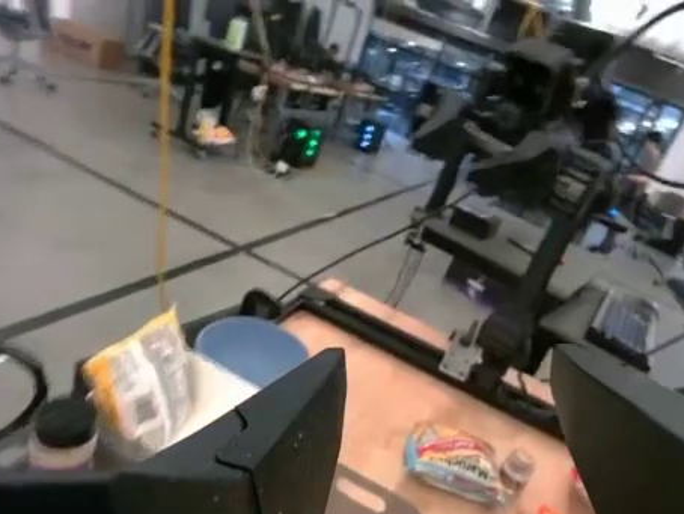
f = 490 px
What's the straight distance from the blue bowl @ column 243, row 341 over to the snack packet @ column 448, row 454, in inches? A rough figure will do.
Close to 13 inches.

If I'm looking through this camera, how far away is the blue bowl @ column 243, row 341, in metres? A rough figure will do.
About 0.69 metres.

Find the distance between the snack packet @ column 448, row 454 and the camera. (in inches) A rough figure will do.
That's 26 inches.

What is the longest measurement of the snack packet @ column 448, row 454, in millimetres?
About 126 millimetres.

